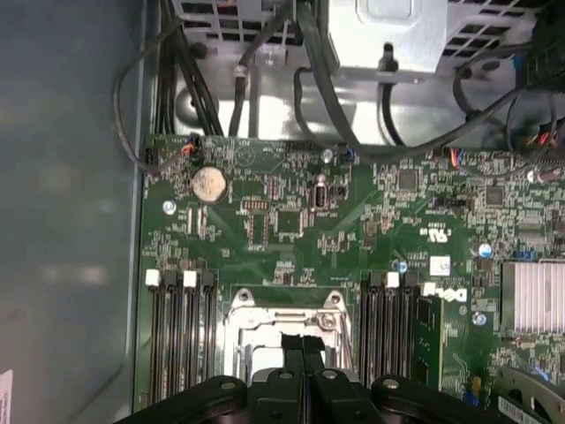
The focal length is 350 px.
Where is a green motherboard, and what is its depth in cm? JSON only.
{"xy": [291, 222], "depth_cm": 21.6}
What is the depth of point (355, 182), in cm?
21.9
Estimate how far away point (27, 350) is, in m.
0.113
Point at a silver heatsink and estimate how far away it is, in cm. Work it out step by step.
Pixel: (534, 296)
Edges: (532, 261), (532, 331)
Apparent size = 331 − 261 = 70 px
Physical size ≈ 4.2 cm
Depth = focal length × physical size / apparent size = 350 × 4.2 / 70 = 21.0 cm
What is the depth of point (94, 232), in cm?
15.6
